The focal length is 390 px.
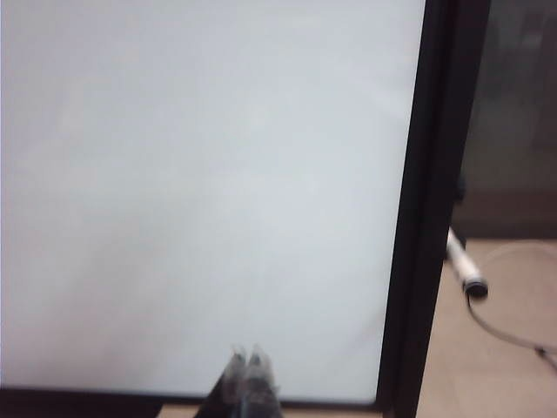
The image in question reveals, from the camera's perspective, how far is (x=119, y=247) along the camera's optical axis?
0.346 meters

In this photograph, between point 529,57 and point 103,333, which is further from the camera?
point 529,57

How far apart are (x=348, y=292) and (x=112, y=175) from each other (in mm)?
223

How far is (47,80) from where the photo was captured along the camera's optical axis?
11.67 inches

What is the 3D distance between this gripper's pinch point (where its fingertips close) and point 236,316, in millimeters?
282

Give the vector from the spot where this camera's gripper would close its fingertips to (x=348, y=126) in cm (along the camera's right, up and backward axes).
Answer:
(5.8, 9.8, -20.1)

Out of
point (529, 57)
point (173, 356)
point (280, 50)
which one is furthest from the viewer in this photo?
point (529, 57)

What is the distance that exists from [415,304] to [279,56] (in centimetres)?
22.9

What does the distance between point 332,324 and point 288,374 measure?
0.238ft

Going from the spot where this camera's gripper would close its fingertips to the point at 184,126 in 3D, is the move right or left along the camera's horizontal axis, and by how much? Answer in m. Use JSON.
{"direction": "left", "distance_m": 0.067}

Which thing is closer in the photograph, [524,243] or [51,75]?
[51,75]

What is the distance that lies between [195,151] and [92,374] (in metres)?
0.262

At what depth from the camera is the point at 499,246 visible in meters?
2.206

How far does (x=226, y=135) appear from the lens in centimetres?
30.4

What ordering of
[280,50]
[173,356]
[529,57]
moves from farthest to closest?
1. [529,57]
2. [173,356]
3. [280,50]

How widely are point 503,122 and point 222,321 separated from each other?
208.4 cm

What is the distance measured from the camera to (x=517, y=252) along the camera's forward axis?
84.52 inches

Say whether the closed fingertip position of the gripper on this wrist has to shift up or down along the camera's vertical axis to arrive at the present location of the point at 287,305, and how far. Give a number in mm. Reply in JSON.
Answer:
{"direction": "down", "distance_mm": 52}

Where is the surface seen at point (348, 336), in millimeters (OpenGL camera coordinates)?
(61, -120, -371)

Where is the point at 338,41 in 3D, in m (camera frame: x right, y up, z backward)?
(0.038, 0.115, -0.275)

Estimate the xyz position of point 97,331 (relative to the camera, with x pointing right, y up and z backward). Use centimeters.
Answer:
(-17.8, -11.8, -38.1)

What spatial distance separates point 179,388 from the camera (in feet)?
1.320

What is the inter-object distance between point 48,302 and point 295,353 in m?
0.236

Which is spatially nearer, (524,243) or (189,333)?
(189,333)

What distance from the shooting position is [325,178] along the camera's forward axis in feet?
1.029

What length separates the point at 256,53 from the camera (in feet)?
0.920

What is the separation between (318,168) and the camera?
0.311 metres
